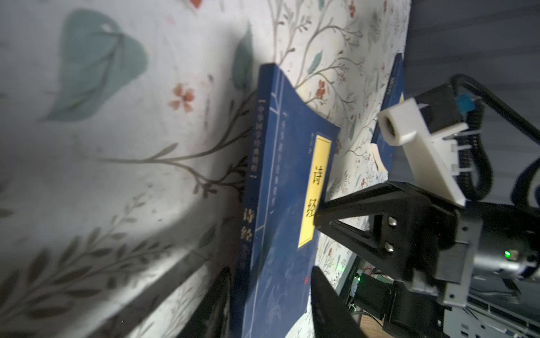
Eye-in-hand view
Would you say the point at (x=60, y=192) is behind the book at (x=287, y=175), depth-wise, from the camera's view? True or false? False
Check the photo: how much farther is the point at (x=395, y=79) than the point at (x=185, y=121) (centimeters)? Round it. 28 cm
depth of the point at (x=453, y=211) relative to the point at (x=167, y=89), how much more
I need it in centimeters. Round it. 6 cm
